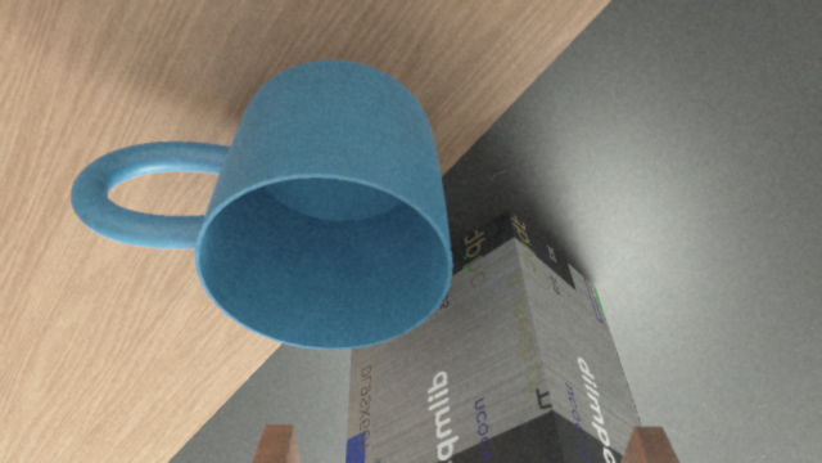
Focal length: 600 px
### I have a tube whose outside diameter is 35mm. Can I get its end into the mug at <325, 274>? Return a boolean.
true

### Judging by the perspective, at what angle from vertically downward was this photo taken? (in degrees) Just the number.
43

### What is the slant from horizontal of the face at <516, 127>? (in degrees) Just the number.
0

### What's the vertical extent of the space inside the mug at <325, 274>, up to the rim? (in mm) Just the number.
60

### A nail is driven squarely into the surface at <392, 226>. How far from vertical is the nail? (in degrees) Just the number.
86

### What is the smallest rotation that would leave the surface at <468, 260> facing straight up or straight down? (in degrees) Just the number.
90

